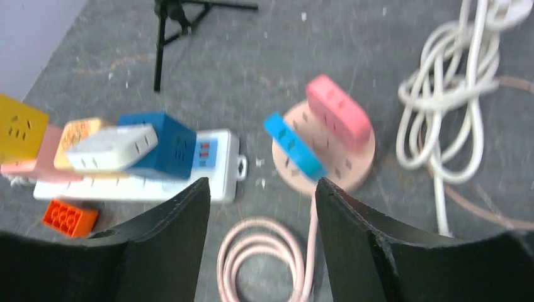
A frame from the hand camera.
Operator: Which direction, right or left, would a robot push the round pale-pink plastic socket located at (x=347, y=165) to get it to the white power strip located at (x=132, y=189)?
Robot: Left.
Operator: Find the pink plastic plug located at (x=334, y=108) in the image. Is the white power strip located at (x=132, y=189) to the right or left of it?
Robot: Left.
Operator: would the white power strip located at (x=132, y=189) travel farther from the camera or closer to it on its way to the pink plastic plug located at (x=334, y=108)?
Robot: Closer.
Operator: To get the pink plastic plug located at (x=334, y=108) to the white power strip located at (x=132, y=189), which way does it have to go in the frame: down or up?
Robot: Down.
